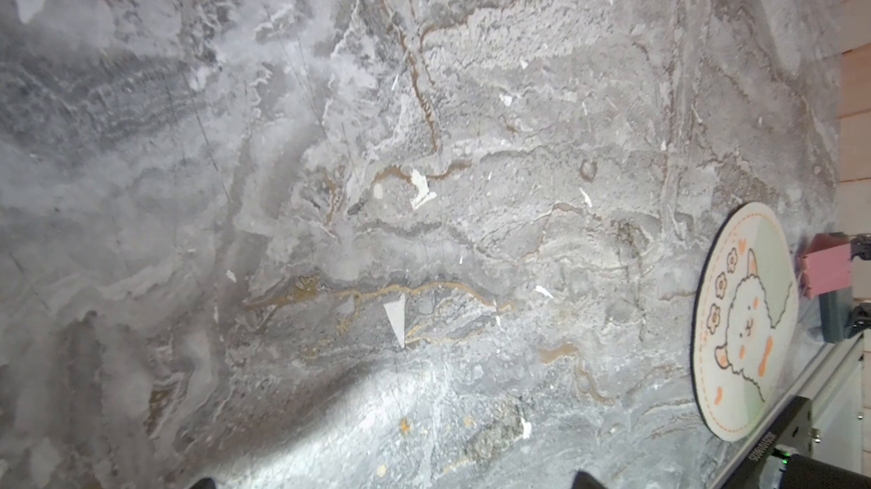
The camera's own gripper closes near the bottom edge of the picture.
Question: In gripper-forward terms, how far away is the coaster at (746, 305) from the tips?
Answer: around 7 in

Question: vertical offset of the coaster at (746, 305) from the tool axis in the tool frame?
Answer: down by 2 in

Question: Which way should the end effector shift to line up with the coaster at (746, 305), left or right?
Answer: right

